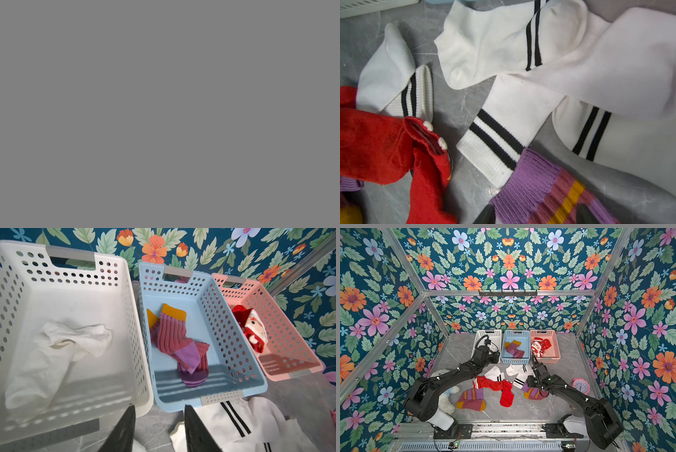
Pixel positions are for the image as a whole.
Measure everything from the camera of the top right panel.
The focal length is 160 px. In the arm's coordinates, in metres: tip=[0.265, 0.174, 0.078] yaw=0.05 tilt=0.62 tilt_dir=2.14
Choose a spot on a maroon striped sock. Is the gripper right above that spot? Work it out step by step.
Maroon striped sock: at (545, 210)
Where the gripper would land: (554, 181)
Offset right in the image ~ -0.006 m
Offset up in the image ~ -0.023 m
Image right, in the arm's axes = (cos(yaw), sin(yaw)) = (cos(0.05), sin(0.05)) = (0.999, 0.050)
Image up, in the arm's axes = (-sin(yaw), cos(yaw)) = (-0.050, 0.999)
Move = offset right * image right + offset up * image up = -0.006 * (0.999, 0.050) + (-0.023) * (-0.050, 0.999) = (-0.005, -0.023) m
New position = tip + move = (0.265, 0.174) + (-0.005, -0.023) = (0.260, 0.151) m
Distance to move = sqrt((-0.005)**2 + (-0.023)**2) = 0.024 m
Lined up (within 0.02 m)? 0.024 >= 0.02, so no
